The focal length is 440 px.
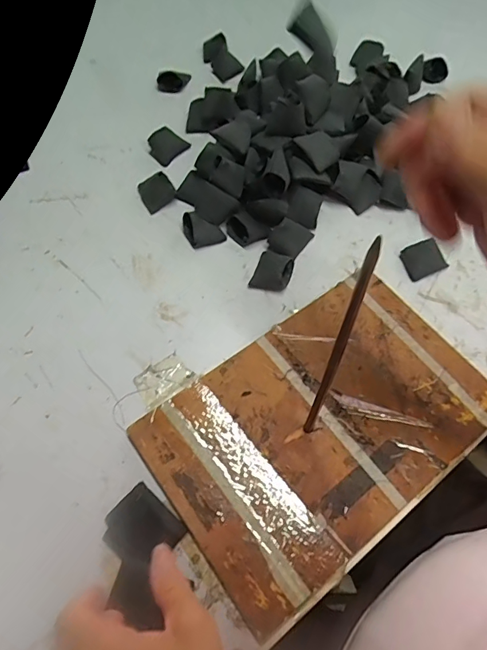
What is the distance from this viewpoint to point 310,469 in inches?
13.48

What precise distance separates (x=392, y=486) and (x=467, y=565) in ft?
0.225

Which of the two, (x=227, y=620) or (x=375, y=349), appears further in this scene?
(x=375, y=349)

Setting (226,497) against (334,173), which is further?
(334,173)

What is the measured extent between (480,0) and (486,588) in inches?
31.47

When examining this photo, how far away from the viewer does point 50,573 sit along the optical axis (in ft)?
1.033

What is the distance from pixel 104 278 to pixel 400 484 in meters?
0.327

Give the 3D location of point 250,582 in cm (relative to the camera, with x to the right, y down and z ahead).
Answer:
(0.5, 18.0, 30.5)

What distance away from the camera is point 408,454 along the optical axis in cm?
34.9

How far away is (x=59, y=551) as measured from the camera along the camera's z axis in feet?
1.059

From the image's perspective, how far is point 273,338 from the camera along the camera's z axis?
0.395 meters

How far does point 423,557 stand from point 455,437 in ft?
0.321

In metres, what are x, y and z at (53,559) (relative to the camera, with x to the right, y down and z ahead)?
(-0.139, 0.172, 0.320)

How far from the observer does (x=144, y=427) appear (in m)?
0.356

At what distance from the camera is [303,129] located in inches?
18.35

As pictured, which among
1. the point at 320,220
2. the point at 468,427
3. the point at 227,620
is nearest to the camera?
the point at 227,620

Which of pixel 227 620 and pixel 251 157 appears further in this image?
pixel 251 157

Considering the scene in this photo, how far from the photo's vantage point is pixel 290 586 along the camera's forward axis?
0.997 ft

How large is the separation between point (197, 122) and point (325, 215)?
196 millimetres

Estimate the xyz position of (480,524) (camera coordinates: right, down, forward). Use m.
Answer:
(0.205, 0.172, 0.378)

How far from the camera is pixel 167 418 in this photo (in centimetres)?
35.9

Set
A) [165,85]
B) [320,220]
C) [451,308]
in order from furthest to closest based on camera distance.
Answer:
[165,85], [320,220], [451,308]

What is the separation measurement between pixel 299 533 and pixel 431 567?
101 millimetres
